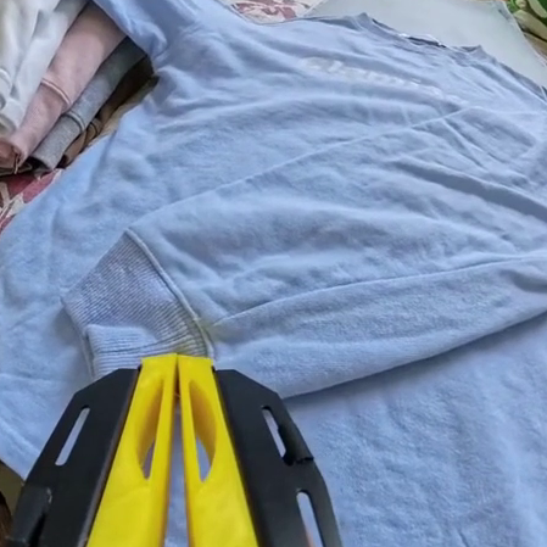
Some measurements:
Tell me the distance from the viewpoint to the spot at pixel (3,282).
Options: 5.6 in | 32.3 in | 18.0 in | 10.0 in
10.0 in
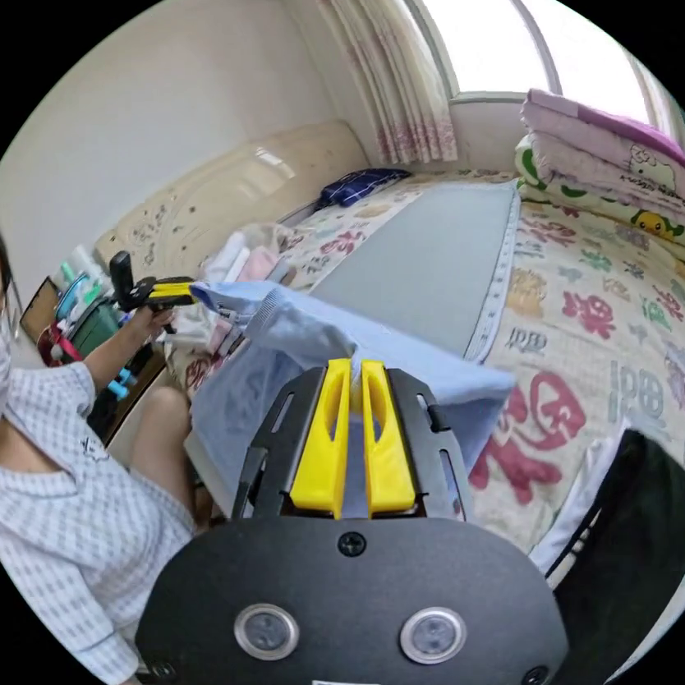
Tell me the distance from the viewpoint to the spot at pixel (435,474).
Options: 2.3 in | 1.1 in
2.3 in
